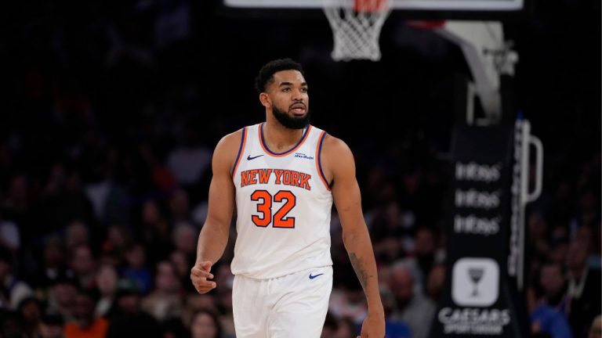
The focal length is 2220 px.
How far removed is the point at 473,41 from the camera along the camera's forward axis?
17.9m

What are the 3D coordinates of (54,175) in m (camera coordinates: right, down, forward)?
(-2.95, 0.08, 26.56)

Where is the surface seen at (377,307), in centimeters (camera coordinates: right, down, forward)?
(40, 72, 1155)

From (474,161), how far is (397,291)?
212cm

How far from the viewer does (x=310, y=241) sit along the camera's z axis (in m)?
11.9

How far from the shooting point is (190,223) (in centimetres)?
2458

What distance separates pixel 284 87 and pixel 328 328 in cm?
740

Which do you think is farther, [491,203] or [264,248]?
[491,203]

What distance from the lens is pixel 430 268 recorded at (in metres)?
22.0

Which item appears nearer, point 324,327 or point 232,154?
point 232,154

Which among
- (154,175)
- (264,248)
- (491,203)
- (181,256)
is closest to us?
(264,248)

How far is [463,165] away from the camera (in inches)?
748

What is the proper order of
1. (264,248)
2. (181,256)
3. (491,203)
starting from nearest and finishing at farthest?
1. (264,248)
2. (491,203)
3. (181,256)

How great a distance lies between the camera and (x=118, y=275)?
22375 millimetres

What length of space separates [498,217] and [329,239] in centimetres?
674

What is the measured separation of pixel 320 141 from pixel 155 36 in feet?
62.3

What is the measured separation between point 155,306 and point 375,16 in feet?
19.0

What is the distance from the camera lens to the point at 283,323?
11.7 meters

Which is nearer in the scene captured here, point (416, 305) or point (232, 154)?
point (232, 154)

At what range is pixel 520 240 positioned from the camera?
19547 mm

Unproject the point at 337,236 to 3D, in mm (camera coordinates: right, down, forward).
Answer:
(390, 726, 23797)

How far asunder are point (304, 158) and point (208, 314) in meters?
6.80

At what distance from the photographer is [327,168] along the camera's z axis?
1196 cm
